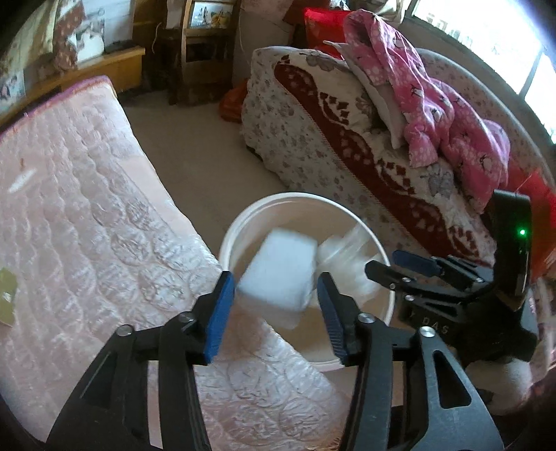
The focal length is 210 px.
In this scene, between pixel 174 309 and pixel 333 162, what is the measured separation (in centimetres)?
56.5

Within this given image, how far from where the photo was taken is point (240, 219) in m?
0.279

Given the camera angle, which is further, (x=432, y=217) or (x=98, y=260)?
(x=432, y=217)

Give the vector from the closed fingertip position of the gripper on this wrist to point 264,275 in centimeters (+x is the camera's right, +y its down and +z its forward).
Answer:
(-0.7, -0.2, 1.1)

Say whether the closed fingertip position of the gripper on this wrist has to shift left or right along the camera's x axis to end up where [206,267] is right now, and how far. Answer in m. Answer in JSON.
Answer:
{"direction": "left", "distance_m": 0.052}

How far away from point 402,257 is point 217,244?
1.867 ft

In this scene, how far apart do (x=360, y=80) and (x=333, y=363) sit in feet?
2.202

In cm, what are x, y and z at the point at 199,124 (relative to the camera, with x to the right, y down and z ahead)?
(-39.9, -54.2, 99.6)

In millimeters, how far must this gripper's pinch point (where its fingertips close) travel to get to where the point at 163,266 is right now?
84

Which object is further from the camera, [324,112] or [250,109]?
[250,109]

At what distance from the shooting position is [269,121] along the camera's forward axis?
72.1 cm

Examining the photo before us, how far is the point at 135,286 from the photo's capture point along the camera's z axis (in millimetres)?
127

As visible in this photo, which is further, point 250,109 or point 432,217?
point 250,109

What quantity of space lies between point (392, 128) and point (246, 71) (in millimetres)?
1115

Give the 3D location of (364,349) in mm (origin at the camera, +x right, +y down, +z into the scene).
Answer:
(32, 45, 64)

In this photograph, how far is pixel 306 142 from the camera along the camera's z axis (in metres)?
0.631

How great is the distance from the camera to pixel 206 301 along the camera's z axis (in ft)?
0.296

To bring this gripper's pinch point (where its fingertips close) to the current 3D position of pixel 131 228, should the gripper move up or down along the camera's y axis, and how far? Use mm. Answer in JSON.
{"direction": "up", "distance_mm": 33}

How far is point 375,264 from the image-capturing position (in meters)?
0.179

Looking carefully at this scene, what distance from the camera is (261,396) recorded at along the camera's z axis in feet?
0.345

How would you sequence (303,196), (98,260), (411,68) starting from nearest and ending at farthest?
1. (98,260)
2. (303,196)
3. (411,68)

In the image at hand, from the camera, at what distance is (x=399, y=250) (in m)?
0.202

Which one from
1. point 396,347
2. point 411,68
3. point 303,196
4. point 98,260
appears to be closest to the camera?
point 396,347

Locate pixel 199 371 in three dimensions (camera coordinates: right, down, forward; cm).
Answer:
(-4.8, 9.2, 10.8)

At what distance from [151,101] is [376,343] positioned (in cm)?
158.2

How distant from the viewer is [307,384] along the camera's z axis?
0.118 meters

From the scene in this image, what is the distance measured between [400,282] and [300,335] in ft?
1.019
